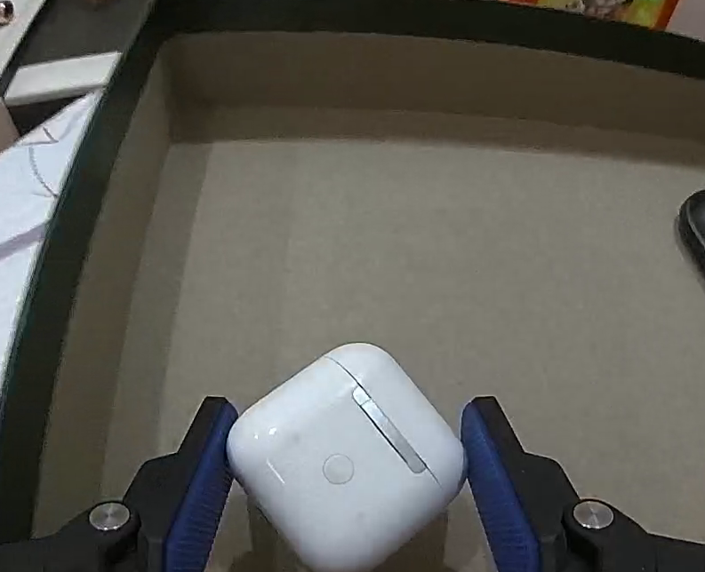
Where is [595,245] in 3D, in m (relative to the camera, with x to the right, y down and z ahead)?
(0.088, -0.014, 0.186)

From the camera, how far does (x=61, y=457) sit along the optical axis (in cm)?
11.0

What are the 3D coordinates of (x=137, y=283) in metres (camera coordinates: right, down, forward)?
(-0.069, 0.000, 0.166)

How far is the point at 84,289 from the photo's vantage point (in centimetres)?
12.8

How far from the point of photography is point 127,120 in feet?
0.500

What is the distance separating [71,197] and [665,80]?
0.223m

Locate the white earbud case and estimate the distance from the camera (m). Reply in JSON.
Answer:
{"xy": [345, 457], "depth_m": 0.101}

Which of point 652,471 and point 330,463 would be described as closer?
point 330,463

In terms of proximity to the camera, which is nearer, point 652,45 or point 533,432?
point 533,432

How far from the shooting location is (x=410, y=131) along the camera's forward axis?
0.206m

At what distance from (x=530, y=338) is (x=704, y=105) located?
0.472 ft

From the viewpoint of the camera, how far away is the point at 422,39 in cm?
18.4

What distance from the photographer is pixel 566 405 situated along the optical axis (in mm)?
154

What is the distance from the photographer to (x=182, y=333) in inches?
6.28

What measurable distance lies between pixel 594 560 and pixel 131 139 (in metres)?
0.161

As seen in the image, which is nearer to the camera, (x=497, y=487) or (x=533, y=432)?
(x=497, y=487)

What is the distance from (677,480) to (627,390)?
34 mm

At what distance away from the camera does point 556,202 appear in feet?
0.639
